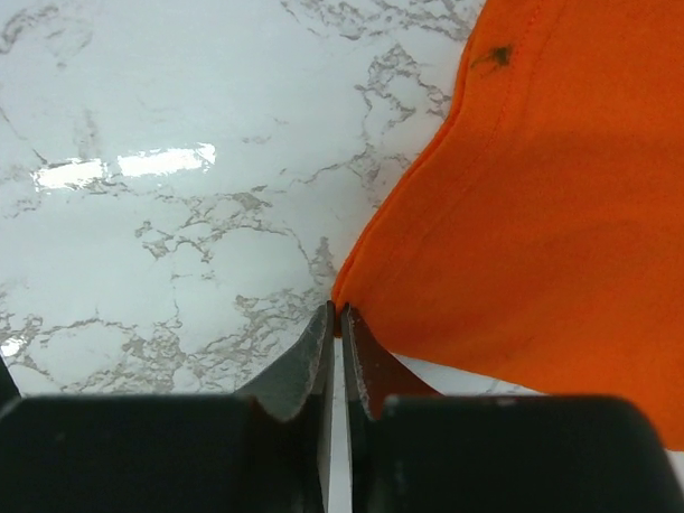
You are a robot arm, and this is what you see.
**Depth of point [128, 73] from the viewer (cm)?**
11.7 cm

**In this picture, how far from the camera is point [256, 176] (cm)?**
13.2 cm

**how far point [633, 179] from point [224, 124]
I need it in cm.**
13.1 cm

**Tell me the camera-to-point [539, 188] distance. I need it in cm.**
13.9 cm

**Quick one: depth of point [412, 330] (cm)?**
15.6 cm

